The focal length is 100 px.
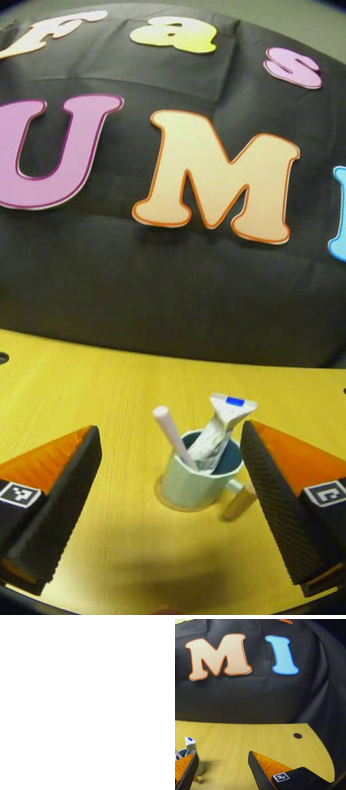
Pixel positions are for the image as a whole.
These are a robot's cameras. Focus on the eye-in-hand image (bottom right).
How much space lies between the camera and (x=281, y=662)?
0.544 metres

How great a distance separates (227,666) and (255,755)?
522 mm

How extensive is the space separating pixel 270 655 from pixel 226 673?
0.296m

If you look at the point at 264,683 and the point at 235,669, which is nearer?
the point at 235,669

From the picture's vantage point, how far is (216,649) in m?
0.445

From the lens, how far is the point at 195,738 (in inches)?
16.24

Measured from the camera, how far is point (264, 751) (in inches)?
16.04

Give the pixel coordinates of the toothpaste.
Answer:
(190, 744)

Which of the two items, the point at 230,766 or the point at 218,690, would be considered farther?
the point at 218,690

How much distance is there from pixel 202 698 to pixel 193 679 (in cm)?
14.6

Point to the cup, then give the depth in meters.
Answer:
(200, 768), 0.221 meters

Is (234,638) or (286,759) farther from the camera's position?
(234,638)

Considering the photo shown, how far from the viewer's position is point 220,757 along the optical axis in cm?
33.3

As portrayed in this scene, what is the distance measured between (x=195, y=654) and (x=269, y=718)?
2.096 feet

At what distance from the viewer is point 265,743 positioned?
465 millimetres

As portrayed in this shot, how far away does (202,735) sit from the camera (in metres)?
0.451

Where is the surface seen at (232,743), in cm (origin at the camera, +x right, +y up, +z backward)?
(-12.6, -21.7, -43.8)

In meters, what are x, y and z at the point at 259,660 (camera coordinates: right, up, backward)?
(0.019, 0.285, -0.526)

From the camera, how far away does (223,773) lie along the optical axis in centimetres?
25.8
